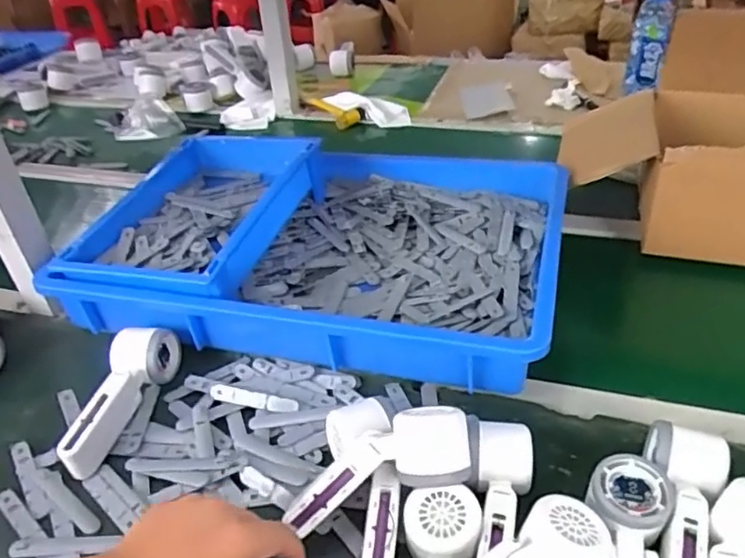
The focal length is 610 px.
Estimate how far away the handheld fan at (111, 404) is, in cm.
61.8
